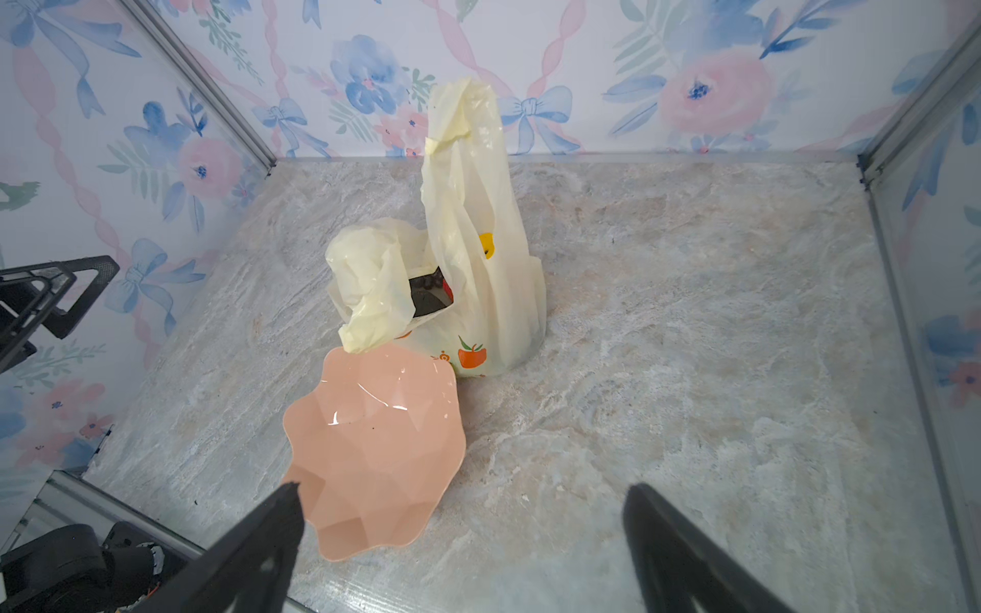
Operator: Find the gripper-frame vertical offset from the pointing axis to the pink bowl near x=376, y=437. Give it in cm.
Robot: down 27.7 cm
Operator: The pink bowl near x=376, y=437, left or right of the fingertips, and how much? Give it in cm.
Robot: left 13.2 cm
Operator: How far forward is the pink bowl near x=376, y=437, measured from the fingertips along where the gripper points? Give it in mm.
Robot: 288 mm
